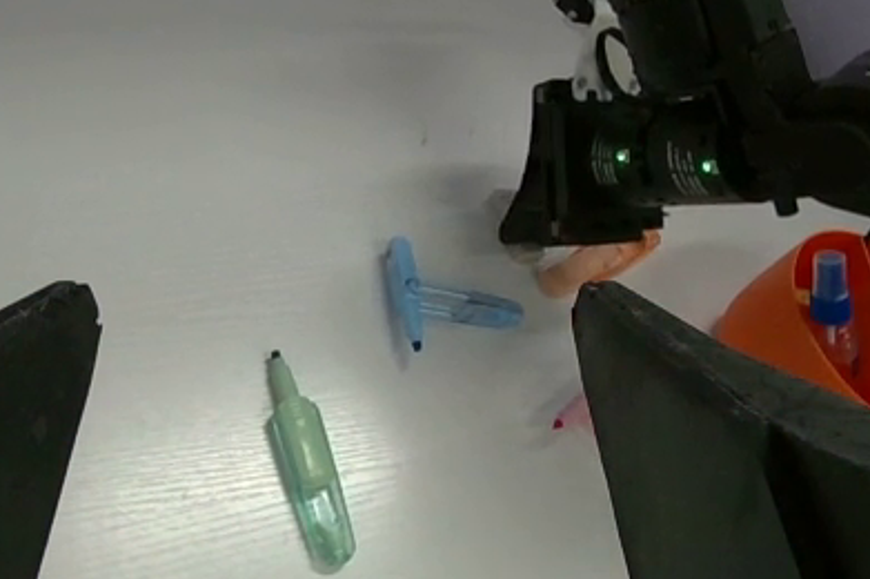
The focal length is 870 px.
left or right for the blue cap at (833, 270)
right
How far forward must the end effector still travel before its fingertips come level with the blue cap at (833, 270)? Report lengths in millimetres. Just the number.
197
